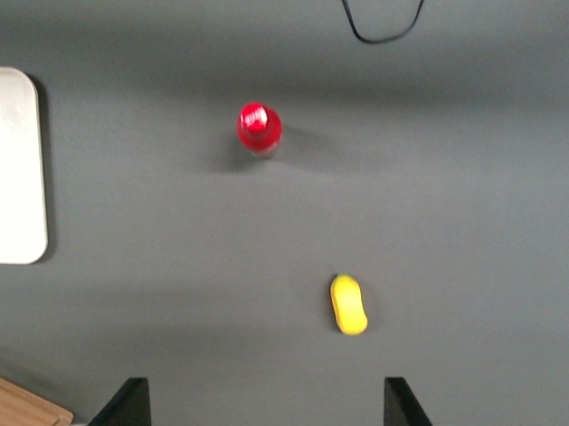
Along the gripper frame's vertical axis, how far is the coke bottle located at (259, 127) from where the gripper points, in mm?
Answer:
Up 139 mm
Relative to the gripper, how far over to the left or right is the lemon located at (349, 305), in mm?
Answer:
Right 91 mm
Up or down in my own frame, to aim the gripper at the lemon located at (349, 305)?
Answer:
Down
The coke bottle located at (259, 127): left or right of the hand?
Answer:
Left
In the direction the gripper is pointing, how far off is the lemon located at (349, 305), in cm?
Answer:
37.9 cm
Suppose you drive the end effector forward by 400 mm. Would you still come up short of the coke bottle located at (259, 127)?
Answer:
No
